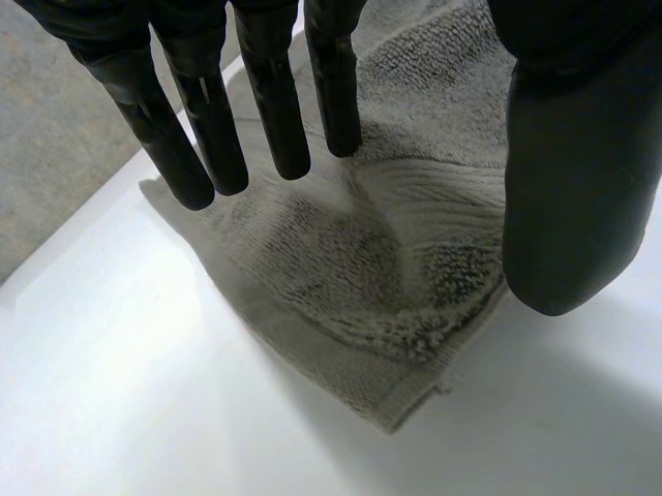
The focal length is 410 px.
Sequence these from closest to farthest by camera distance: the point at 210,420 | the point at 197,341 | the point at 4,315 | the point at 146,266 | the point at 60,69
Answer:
the point at 210,420, the point at 197,341, the point at 146,266, the point at 4,315, the point at 60,69

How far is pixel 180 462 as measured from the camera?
6.65 inches

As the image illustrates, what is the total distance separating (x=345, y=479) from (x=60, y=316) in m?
0.309

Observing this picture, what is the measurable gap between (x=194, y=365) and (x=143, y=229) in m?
0.194

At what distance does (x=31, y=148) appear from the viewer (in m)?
0.560

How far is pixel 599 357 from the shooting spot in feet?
0.409

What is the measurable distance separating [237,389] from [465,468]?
0.100 meters

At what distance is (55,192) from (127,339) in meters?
0.463

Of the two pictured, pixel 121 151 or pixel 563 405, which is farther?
pixel 121 151

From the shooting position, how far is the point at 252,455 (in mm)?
155

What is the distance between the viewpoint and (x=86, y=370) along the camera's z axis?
256 millimetres

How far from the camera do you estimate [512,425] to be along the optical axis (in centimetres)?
12.3

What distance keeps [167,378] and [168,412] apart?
2.0 cm

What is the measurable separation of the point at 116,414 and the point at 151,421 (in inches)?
1.26

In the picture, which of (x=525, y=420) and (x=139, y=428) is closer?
(x=525, y=420)

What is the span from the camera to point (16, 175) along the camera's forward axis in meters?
0.560

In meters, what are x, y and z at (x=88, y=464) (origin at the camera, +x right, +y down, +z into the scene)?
(-0.120, 0.105, 0.198)

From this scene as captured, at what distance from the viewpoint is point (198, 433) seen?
174 millimetres

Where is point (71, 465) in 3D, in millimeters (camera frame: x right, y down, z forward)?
(-132, 109, 205)

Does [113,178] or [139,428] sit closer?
[139,428]

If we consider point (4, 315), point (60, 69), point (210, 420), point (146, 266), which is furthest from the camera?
point (60, 69)

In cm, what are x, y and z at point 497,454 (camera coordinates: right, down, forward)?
(4.9, 6.0, 12.0)

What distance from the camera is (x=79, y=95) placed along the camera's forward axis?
0.570 metres
